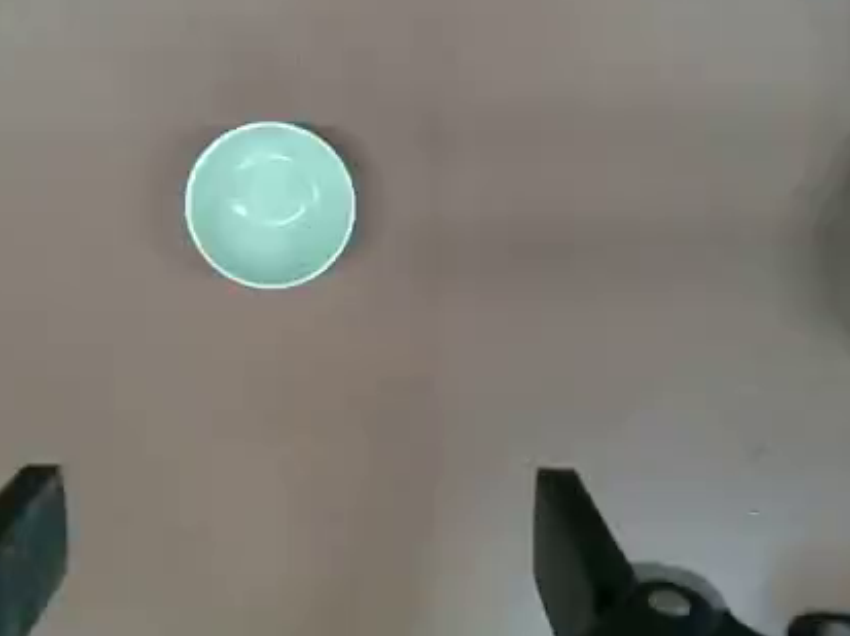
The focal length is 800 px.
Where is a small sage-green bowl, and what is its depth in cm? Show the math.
Position in the image: (272, 200)
Edges: (184, 205), (357, 205)
Apparent span = 357 − 184 = 173 px
Real span ≈ 12.5 cm
Depth = focal length × real span / apparent span = 800 × 12.5 / 173 = 57.8 cm
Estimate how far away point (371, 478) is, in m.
0.67
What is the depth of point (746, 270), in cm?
64.6
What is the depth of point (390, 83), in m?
0.61
